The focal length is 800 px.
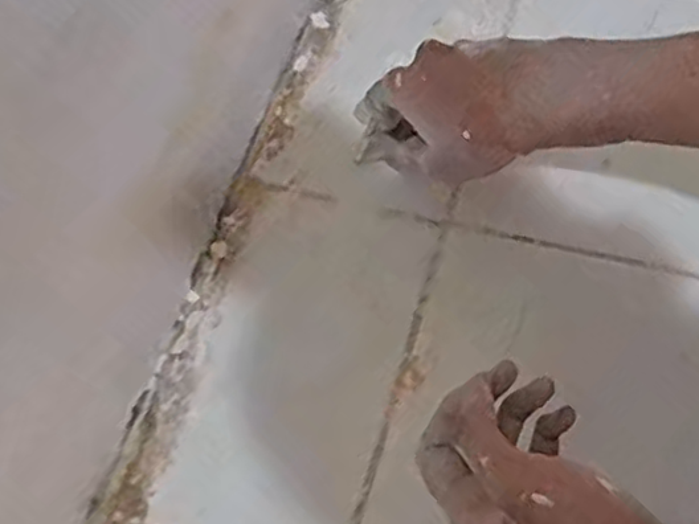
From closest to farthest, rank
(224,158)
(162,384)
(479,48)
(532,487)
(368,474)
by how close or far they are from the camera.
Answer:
(532,487)
(479,48)
(368,474)
(162,384)
(224,158)

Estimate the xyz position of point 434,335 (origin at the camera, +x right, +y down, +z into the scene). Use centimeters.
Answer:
(5.0, 4.1, 46.4)

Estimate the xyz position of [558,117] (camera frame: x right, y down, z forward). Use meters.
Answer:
(0.091, -0.064, 0.339)

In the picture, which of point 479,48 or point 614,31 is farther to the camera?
point 614,31

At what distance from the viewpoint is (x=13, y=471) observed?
1.521 feet

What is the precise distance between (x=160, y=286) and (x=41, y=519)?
142mm

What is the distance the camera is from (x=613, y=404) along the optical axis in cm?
43.4

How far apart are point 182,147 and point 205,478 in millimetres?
206

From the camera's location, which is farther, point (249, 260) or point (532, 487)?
point (249, 260)

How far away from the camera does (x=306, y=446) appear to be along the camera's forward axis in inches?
18.02

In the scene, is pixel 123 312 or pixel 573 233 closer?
pixel 573 233

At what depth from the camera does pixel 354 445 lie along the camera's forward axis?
45.2 cm

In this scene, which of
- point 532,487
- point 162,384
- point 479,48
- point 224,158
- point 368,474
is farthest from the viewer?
point 224,158

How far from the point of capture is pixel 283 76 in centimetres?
54.4

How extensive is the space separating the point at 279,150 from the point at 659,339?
0.857 feet

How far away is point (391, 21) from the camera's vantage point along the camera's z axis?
545mm

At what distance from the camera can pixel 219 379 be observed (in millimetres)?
481

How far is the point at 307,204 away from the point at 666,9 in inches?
10.57

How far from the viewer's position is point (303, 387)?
46.7cm

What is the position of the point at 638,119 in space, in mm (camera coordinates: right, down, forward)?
(123, -60, 323)

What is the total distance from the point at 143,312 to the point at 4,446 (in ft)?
0.340

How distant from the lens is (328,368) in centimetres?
46.9

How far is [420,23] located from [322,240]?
16.7 centimetres
